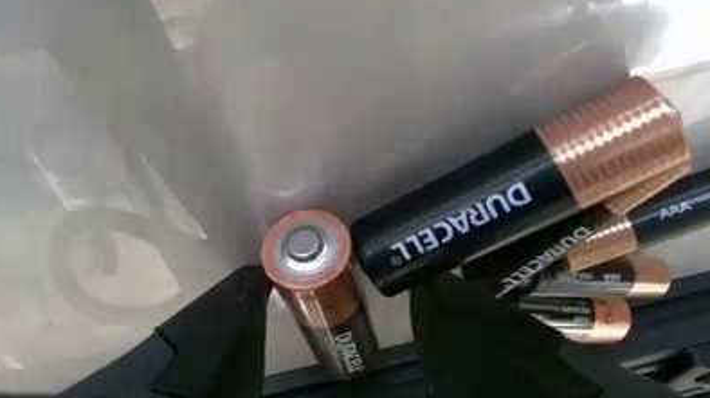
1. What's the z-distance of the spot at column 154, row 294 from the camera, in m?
0.101m
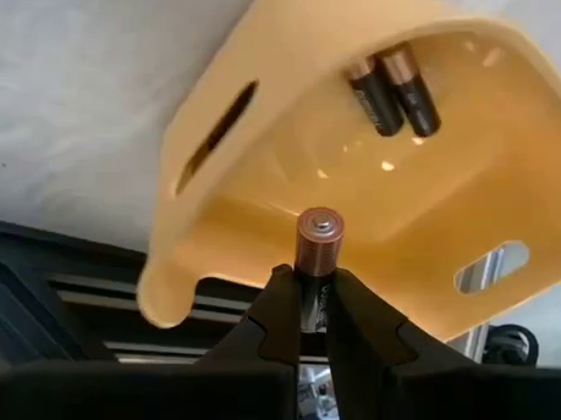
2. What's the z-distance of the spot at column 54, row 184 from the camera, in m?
0.143m
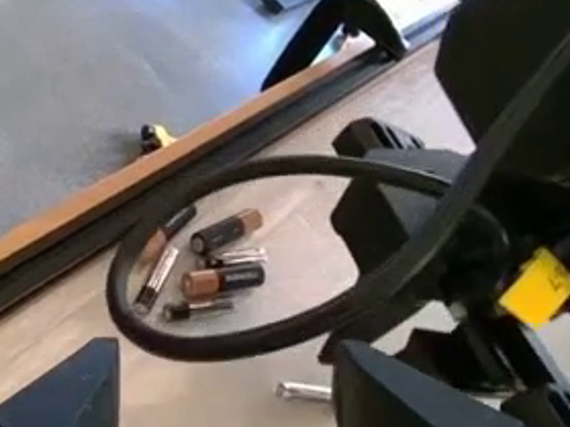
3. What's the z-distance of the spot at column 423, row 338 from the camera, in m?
0.282m
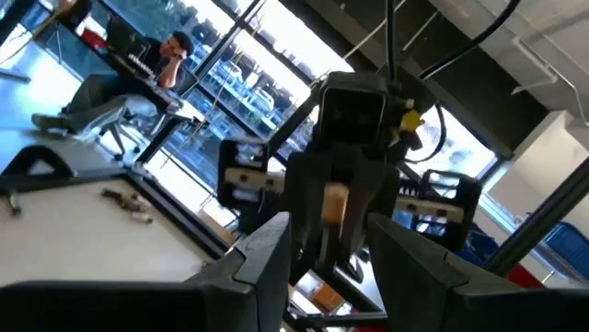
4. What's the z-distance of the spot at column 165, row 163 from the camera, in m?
2.836m
